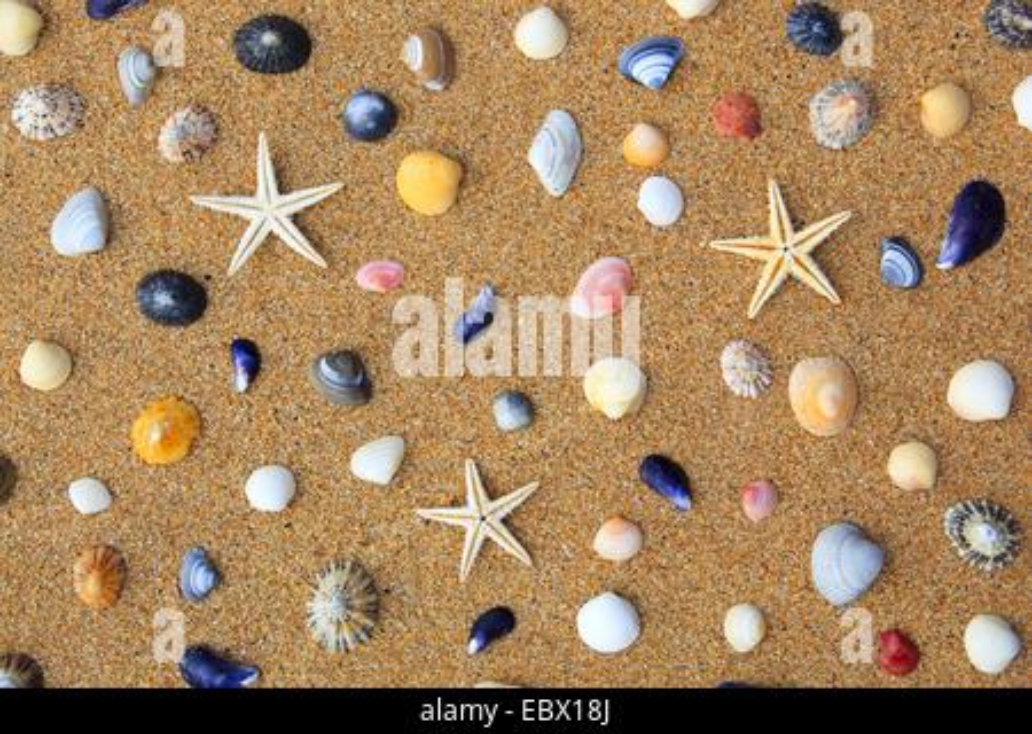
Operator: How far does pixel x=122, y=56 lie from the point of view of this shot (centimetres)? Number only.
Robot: 81.7
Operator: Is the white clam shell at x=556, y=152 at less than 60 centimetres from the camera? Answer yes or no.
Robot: No
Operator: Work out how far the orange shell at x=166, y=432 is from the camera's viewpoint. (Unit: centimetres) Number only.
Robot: 80.8
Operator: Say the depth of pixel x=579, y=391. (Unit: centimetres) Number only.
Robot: 81.9
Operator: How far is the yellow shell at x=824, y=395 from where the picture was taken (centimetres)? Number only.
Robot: 80.4
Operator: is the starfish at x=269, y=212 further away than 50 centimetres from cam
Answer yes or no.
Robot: Yes
